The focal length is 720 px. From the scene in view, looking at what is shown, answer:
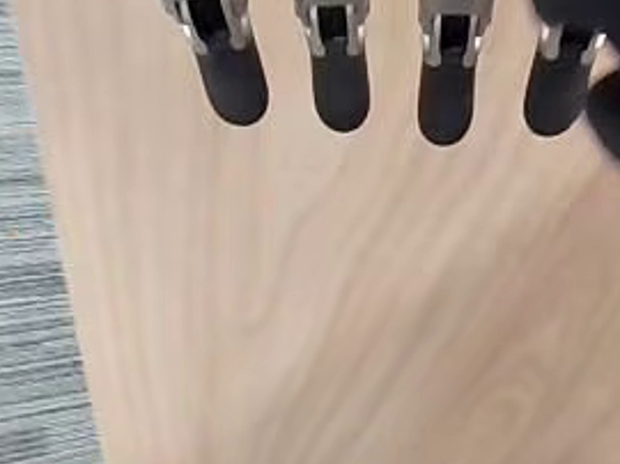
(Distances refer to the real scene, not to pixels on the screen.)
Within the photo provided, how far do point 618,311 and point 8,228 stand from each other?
0.652 metres

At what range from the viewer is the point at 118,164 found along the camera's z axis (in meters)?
0.245

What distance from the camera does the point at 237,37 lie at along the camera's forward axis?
14.5 cm

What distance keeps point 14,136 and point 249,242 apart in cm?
70.6

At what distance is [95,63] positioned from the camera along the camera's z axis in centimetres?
21.5

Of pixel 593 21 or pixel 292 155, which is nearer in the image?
pixel 593 21

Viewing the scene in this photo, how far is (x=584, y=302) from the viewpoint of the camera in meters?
0.361

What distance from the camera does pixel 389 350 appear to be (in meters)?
0.371

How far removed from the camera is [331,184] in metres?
0.268

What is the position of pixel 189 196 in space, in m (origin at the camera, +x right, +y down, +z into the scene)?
(-0.042, -0.012, 0.261)

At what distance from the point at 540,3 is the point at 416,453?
1.487 ft

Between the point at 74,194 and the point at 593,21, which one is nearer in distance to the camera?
the point at 593,21

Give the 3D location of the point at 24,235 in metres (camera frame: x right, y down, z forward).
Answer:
(-0.304, 0.005, 0.800)

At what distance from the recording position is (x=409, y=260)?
12.24 inches

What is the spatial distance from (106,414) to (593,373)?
0.283 m

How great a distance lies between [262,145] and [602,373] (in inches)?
11.43

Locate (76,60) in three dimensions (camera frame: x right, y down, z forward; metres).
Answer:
(-0.065, -0.048, 0.214)

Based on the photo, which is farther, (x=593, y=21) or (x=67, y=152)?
(x=67, y=152)

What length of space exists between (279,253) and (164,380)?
10.8 centimetres

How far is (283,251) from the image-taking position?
29.4 cm

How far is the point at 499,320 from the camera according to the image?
360mm
